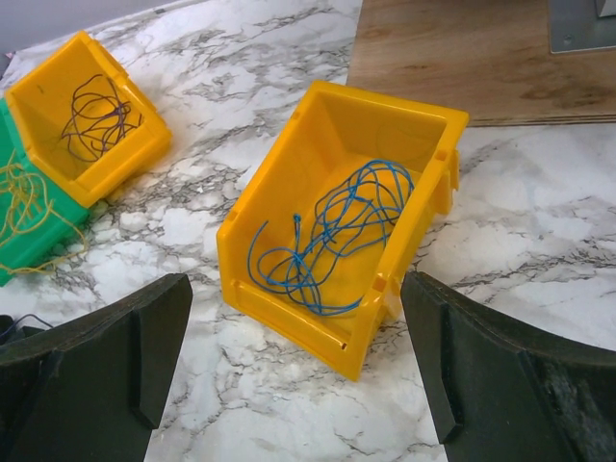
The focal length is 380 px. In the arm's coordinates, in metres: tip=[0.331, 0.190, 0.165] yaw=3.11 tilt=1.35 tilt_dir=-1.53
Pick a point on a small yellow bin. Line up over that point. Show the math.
Small yellow bin: pixel (343, 127)
Spot straight below the gripper: (349, 329)
Offset right in the picture ~ 0.003 m
Offset up in the picture ~ 0.162 m
Picture right, in the arm's axes = (cos(yaw), sin(yaw)) = (cos(3.11), sin(3.11)) = (-1.000, 0.032)
Picture up, in the arm's axes = (-sin(yaw), cos(yaw)) = (-0.032, -1.000)
Move = offset right * picture right + offset up * picture up = 0.003 * (-1.000, 0.032) + 0.162 * (-0.032, -1.000) = (-0.008, -0.162) m
Goal = tip + move = (0.331, 0.190) + (-0.008, -0.162) = (0.323, 0.028) m
Length of the move = sqrt((-0.008)**2 + (-0.162)**2) = 0.162 m
Lined up before the move (within 0.02 m)? 0.162 >= 0.02, so no
